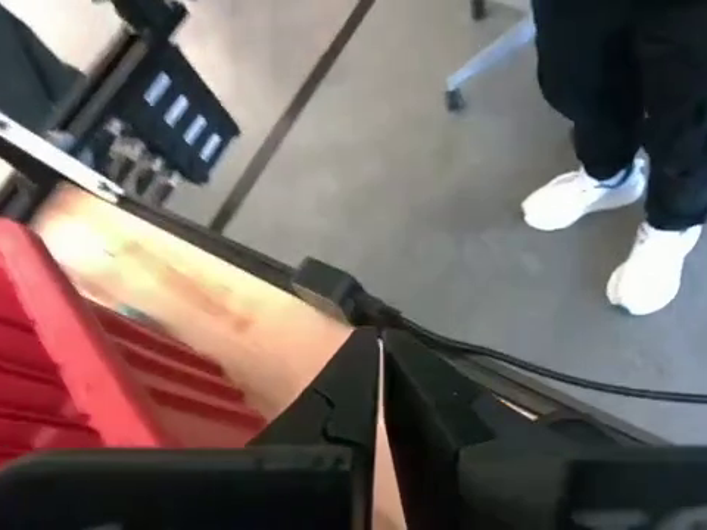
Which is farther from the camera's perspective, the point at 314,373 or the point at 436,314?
the point at 436,314

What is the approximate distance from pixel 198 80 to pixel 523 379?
22.34 inches

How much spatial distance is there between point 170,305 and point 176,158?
0.299m

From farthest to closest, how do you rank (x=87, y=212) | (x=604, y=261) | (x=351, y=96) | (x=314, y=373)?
(x=351, y=96), (x=604, y=261), (x=87, y=212), (x=314, y=373)

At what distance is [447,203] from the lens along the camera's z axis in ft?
4.017

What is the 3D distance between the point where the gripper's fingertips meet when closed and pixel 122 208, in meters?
0.490

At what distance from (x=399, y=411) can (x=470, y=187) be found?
3.916 feet

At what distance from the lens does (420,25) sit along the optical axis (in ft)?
4.950

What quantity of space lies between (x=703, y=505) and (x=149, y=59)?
2.216 feet

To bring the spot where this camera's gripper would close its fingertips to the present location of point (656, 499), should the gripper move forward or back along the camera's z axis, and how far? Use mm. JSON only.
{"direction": "back", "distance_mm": 73}

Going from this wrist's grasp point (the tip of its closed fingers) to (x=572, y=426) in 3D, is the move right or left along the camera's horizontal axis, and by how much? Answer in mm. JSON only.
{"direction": "right", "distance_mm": 126}

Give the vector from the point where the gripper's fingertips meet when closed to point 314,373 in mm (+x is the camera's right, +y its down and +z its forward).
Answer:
(-38, 64, 259)

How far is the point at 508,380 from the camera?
32.9 centimetres

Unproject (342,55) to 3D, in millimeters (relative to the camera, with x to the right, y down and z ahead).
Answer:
(-37, -688, 1565)

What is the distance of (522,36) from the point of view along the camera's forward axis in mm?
1292

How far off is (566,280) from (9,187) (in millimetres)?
1024

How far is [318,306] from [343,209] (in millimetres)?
962

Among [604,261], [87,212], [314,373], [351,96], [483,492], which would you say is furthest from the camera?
[351,96]

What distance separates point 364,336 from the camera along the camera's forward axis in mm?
99

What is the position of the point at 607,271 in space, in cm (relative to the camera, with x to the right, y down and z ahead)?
(55.1, 1.4, 104.3)

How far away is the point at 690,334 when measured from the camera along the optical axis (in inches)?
37.44

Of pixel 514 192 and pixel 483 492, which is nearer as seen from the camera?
pixel 483 492

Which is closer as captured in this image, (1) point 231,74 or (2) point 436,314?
(2) point 436,314

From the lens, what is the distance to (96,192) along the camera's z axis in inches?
20.29

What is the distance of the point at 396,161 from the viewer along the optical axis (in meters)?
1.323

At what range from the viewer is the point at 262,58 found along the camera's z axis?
168.2 centimetres

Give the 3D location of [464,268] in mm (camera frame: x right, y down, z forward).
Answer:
(264, 9, 1143)
